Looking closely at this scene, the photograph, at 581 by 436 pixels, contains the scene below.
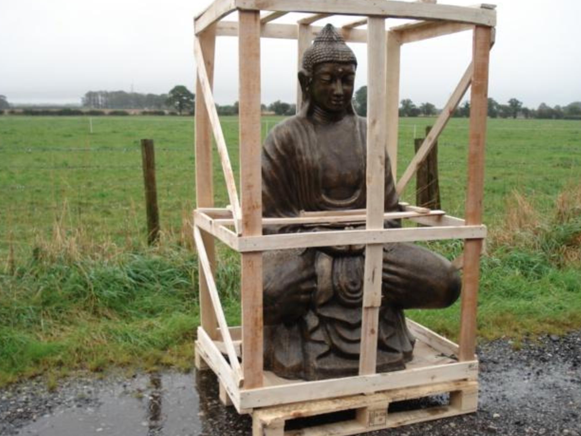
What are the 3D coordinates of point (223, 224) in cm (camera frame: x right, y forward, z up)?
(-40, 397, -4)

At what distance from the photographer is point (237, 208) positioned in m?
3.42

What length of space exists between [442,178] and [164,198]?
19.5ft

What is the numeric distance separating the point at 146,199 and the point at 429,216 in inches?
131

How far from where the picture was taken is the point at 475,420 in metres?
3.89

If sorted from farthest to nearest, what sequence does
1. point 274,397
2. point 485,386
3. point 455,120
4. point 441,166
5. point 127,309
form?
point 455,120 → point 441,166 → point 127,309 → point 485,386 → point 274,397

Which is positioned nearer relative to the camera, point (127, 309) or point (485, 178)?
point (127, 309)

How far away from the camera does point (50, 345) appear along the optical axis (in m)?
4.67

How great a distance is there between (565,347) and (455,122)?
3812cm

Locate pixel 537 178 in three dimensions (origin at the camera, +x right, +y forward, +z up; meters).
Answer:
(5.50, 14.75, 0.87)

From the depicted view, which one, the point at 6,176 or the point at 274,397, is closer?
the point at 274,397

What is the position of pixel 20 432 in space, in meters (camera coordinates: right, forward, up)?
(-1.50, 3.67, -1.19)

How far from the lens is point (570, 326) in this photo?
5.46 meters

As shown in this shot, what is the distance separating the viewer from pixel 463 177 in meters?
14.1

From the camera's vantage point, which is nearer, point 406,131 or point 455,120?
point 406,131

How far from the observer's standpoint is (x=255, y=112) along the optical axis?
3248 millimetres

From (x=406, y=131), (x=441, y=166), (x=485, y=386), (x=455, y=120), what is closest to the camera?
(x=485, y=386)

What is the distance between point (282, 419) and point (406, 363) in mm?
1067

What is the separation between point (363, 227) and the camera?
4.09 metres

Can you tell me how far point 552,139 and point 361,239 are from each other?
25770mm

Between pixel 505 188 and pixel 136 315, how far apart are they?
374 inches

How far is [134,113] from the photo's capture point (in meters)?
48.4

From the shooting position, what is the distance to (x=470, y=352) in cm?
399
